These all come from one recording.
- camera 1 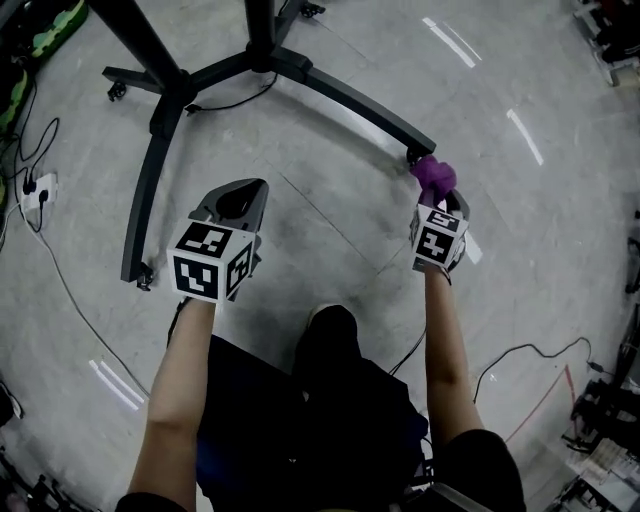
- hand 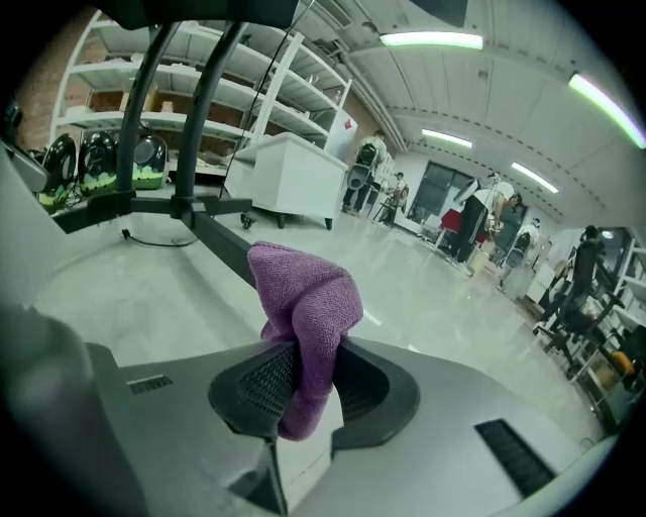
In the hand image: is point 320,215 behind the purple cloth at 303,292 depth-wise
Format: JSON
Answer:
{"estimate": true}
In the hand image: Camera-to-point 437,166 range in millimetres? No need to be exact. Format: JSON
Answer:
{"estimate_mm": 3877}
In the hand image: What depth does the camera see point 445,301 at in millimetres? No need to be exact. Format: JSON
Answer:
{"estimate_mm": 585}
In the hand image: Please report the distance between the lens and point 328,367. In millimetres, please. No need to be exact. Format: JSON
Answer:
{"estimate_mm": 69}
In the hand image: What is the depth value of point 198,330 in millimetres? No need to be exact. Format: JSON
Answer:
{"estimate_mm": 187}
